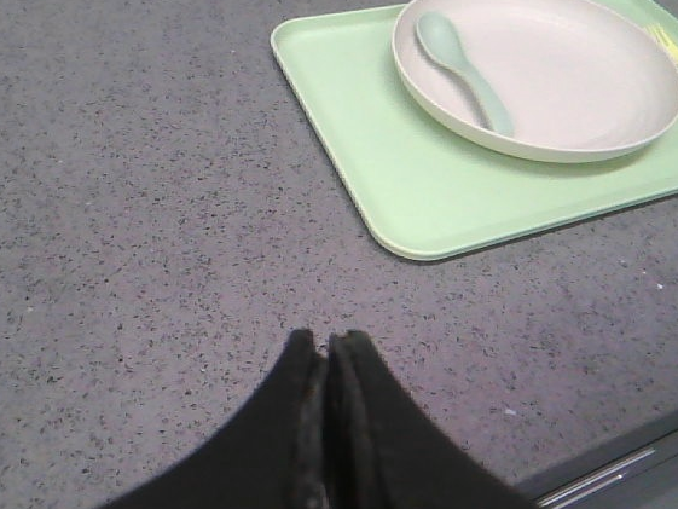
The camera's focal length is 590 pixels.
Q1. Which is further off, the surface at x=439, y=371 or the surface at x=421, y=111? Answer in a sentence.
A1. Of the surface at x=439, y=371 and the surface at x=421, y=111, the one with the larger depth is the surface at x=421, y=111.

Q2. What is the distance between the camera and the pale grey-green spoon at x=463, y=59? In centimeters, please. Answer in a sentence.
A2. The pale grey-green spoon at x=463, y=59 appears at a camera distance of 48.2 cm.

Q3. What is the distance between the camera and the surface at x=486, y=110? In centimeters, please. Answer in a sentence.
A3. By my estimate, the surface at x=486, y=110 is 44.0 cm from the camera.

Q4. For the surface at x=290, y=306 and the surface at x=340, y=340, which is farther from the camera? Answer in a sentence.
A4. Of the surface at x=290, y=306 and the surface at x=340, y=340, the one with the larger depth is the surface at x=290, y=306.

Q5. Depth estimate for the surface at x=365, y=374, please. In centimeters, please. Answer in a sentence.
A5. Measured from the camera, the surface at x=365, y=374 is 9.9 cm away.

Q6. What's the distance from my viewpoint to the surface at x=19, y=410? In centimeters, please. Answer in a sentence.
A6. Seen from the camera, the surface at x=19, y=410 lies at a depth of 28.7 cm.

Q7. Can you estimate how far the pale grey-green spoon at x=463, y=59 is from the surface at x=365, y=374? In centimeters, please. Answer in a sentence.
A7. distance from the surface at x=365, y=374 to the pale grey-green spoon at x=463, y=59 is roughly 43.3 cm

